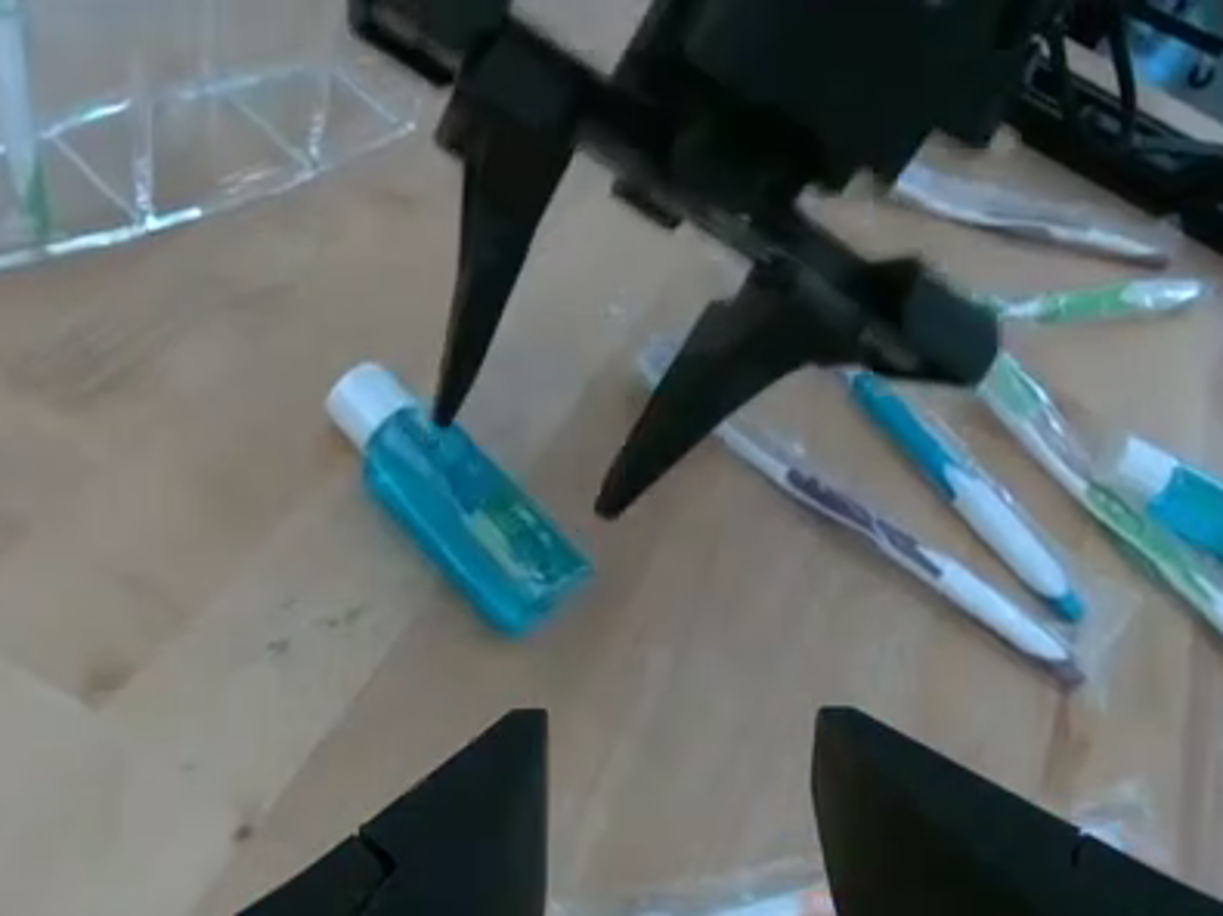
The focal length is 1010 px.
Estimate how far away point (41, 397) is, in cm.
27.7
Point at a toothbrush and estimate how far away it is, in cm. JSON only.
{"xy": [964, 484], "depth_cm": 35.7}
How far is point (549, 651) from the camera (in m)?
0.28
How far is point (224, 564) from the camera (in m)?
0.27
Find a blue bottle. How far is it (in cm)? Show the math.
Pixel: (462, 509)
Opposite edges: (408, 530), (486, 459)
Apparent size = √((486 − 408)² + (530 − 459)²) = 105 px
Actual size ≈ 3.0 cm
Depth = focal length × actual size ÷ apparent size = 1010 × 3.0 ÷ 105 = 28.9 cm
